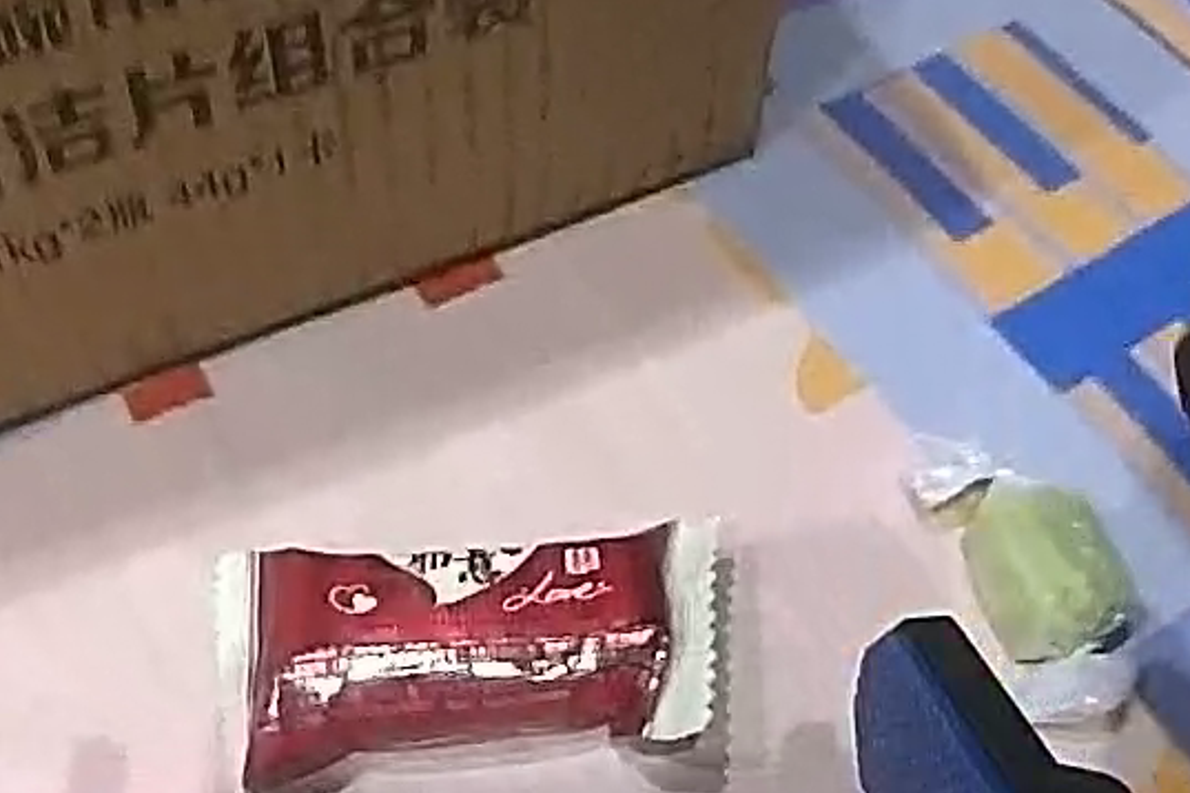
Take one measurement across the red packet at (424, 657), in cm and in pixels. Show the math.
Real span: about 5.9 cm
Endpoints: (245, 681), (720, 620)
Span in pixels = sqrt((720 - 245)^2 + (681 - 620)^2) = 479 px
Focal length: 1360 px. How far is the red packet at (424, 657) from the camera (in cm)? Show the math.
Depth = focal length * real span / span in pixels = 1360 * 5.9 / 479 = 16.8 cm
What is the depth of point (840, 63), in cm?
25.1
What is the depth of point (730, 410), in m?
0.20
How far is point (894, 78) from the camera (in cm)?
24.7
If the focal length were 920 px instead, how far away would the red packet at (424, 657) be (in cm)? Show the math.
Depth = focal length * real span / span in pixels = 920 * 5.9 / 479 = 11.3 cm
